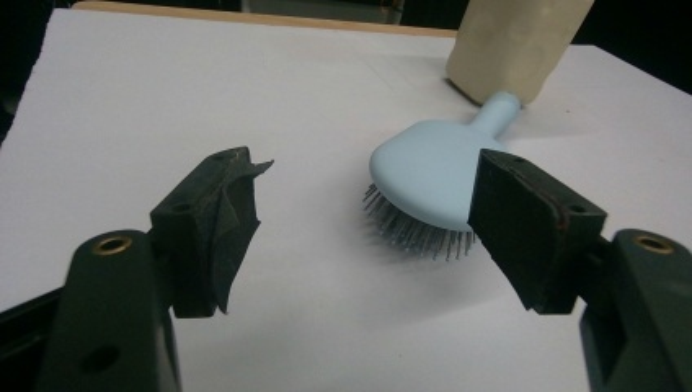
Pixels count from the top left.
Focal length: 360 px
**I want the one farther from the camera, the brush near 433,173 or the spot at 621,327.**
the brush near 433,173

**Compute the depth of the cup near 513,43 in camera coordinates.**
0.306m

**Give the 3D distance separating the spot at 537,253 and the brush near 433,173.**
0.097m

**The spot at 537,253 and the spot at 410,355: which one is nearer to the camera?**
the spot at 537,253

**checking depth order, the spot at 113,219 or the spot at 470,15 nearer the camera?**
the spot at 113,219

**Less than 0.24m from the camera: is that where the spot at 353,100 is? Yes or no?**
no

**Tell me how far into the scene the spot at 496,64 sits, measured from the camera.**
0.322m

